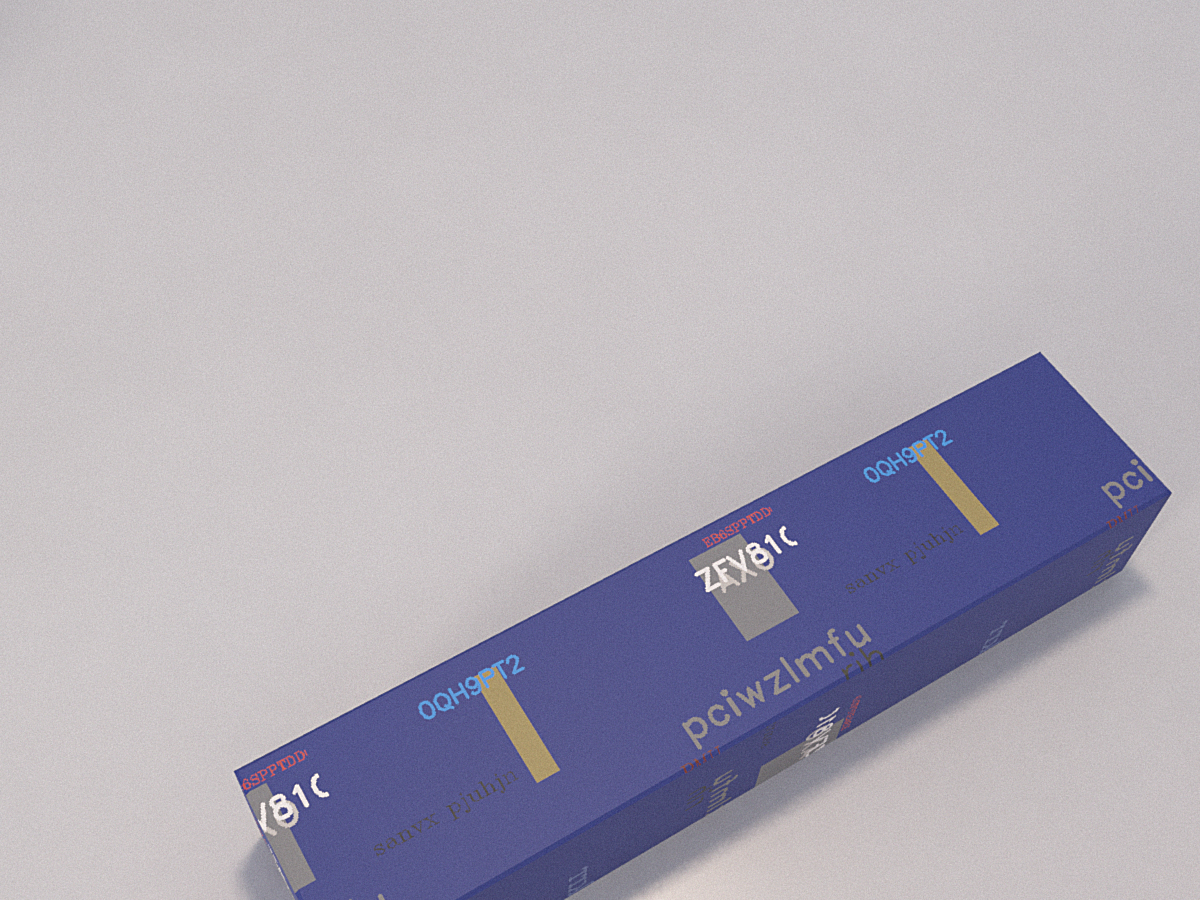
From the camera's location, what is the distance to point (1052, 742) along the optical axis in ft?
1.08

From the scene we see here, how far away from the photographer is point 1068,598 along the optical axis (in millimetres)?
346

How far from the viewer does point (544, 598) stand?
1.133 feet

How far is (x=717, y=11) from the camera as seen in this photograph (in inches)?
17.86

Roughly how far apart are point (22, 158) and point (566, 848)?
9.76 inches

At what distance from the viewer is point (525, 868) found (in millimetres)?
278

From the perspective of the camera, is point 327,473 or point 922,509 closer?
point 922,509

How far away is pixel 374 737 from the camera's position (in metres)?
0.29

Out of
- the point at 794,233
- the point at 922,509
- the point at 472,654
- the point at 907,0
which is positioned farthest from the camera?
the point at 907,0

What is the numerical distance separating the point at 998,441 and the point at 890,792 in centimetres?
7.7

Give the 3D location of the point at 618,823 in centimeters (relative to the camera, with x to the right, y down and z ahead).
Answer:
(0.3, 6.9, 28.8)

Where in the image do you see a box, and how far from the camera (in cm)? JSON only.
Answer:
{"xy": [711, 658], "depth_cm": 30.0}

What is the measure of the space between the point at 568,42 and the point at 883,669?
22.1 cm

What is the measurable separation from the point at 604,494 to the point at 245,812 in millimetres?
107

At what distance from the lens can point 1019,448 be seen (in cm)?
32.9

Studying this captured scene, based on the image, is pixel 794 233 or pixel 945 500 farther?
pixel 794 233

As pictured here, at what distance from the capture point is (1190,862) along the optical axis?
1.039 ft

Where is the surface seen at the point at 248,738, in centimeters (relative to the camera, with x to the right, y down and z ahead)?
(-7.4, 6.0, 32.5)
